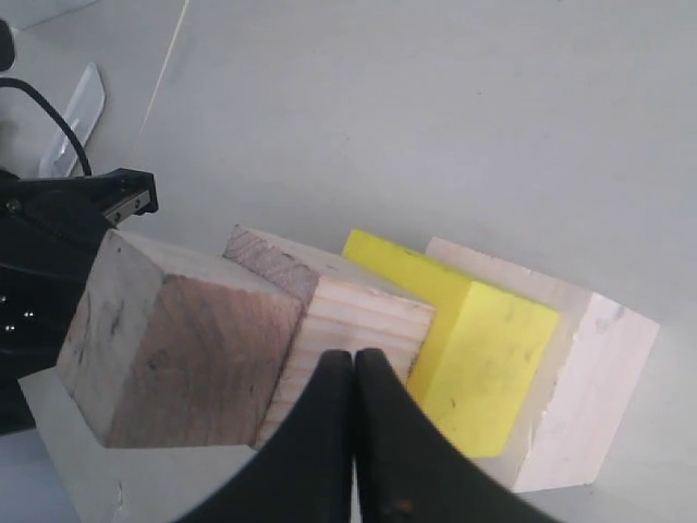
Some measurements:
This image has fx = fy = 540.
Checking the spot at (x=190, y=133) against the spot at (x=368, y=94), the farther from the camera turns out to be the spot at (x=190, y=133).
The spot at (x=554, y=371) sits 20.2 centimetres from the camera.
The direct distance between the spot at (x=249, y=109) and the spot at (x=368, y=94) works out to 17.9 centimetres.
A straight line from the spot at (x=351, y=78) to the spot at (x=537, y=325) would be 32.5 centimetres long.
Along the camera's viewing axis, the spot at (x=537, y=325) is 19.7 centimetres out.
